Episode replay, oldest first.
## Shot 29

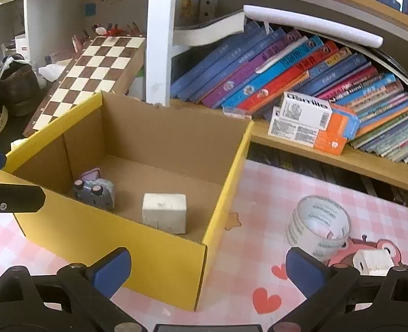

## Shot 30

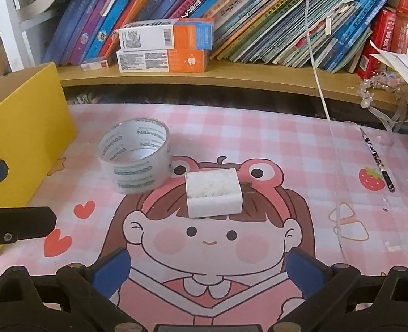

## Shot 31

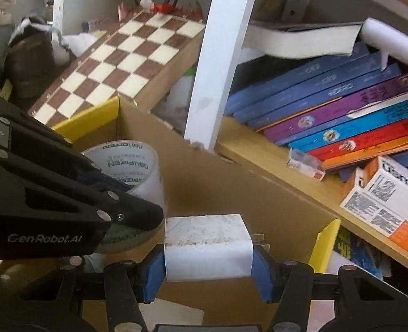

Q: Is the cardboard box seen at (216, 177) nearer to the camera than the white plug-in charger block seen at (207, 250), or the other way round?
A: The white plug-in charger block
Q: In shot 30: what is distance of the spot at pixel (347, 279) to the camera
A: ~0.070 m
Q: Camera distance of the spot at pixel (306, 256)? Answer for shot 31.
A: ~0.215 m
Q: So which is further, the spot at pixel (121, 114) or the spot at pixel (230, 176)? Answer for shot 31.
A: The spot at pixel (121, 114)
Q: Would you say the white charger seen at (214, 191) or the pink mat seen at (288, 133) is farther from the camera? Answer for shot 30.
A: The pink mat
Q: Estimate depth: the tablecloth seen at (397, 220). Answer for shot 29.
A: ~0.390 m
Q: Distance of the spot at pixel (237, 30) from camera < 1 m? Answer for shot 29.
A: Yes
